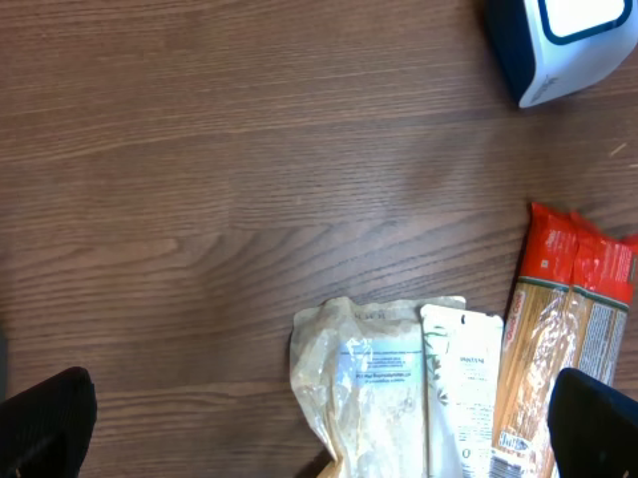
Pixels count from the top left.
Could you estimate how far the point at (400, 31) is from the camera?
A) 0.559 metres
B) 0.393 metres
B) 0.393 metres
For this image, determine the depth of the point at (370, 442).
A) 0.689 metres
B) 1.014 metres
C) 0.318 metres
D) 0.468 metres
C) 0.318 metres
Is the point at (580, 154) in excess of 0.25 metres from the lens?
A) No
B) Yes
B) Yes
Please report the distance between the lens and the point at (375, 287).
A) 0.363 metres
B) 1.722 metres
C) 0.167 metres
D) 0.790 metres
A) 0.363 metres
